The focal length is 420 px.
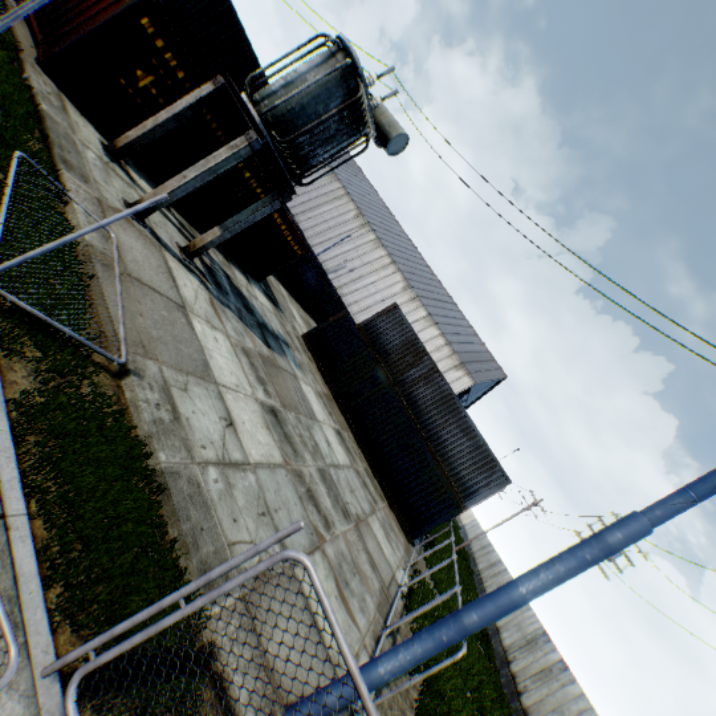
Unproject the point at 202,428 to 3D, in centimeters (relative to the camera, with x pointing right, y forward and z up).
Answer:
(-275, 750, -122)

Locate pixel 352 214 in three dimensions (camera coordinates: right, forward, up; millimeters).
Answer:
(-896, 57601, 20073)

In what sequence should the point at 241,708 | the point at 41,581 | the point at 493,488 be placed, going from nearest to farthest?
the point at 41,581, the point at 241,708, the point at 493,488

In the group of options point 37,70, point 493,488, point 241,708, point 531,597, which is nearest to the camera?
point 241,708

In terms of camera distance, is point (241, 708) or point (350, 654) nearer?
point (350, 654)

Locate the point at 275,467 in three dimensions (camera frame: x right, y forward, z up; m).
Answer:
(-1.90, 9.81, -2.46)

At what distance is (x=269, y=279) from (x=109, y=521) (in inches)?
864

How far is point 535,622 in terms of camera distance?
29178mm

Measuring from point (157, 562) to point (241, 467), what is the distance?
3387mm

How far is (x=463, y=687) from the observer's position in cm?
1444

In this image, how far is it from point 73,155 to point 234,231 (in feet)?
13.7

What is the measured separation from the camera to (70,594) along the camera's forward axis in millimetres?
3893

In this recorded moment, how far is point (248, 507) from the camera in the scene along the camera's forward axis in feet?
25.0

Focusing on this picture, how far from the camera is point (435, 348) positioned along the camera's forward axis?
50.8 meters

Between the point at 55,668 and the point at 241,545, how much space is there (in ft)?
11.8

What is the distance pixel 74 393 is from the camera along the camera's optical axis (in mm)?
5278

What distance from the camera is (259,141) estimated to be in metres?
9.62

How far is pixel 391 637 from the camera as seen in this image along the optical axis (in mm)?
11790

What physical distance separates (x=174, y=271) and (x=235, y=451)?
502cm

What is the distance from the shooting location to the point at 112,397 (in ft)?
18.6

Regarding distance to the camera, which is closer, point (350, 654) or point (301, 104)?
point (350, 654)

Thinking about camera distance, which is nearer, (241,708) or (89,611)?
(89,611)

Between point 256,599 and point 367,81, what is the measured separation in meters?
11.7
